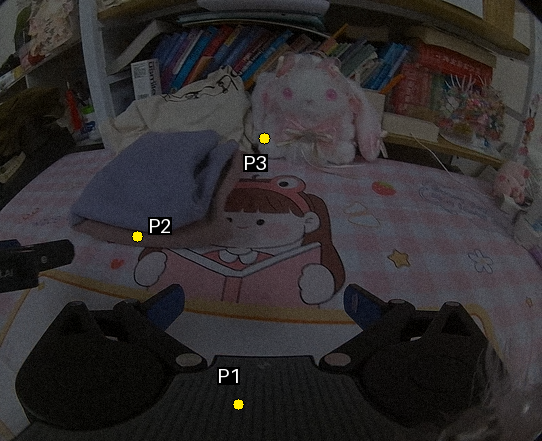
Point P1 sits four centimetres from the camera.
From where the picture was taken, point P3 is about thirty-eight centimetres away.
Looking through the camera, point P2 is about twenty-five centimetres away.
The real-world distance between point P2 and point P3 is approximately twenty-four centimetres.
